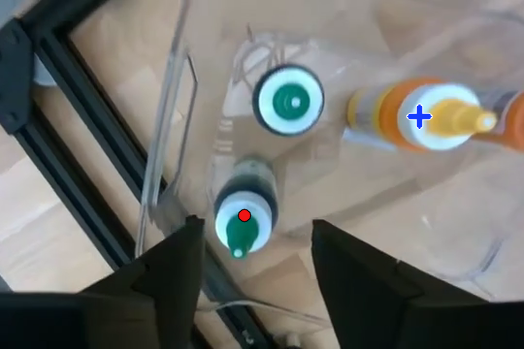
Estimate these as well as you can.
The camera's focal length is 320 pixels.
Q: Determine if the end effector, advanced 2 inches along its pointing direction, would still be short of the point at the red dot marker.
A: nope
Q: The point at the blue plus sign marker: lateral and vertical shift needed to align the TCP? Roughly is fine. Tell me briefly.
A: About 3 inches to the right and 1 inch up.
